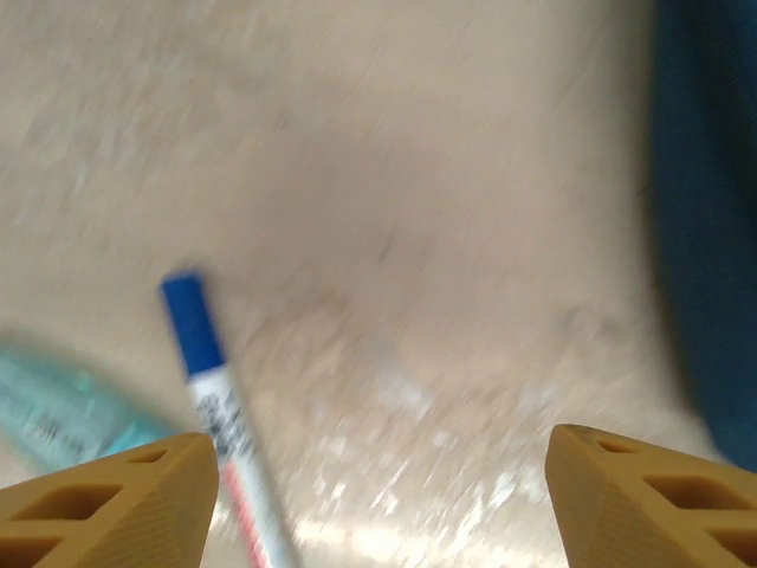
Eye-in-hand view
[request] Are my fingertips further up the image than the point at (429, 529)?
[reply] yes
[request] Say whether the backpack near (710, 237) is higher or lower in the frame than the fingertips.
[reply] higher
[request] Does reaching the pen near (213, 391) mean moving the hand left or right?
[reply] left
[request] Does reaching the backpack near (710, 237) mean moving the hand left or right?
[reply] right
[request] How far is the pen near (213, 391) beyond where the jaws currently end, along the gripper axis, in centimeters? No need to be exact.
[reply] 5 cm
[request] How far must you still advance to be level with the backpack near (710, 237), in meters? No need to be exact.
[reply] 0.10 m
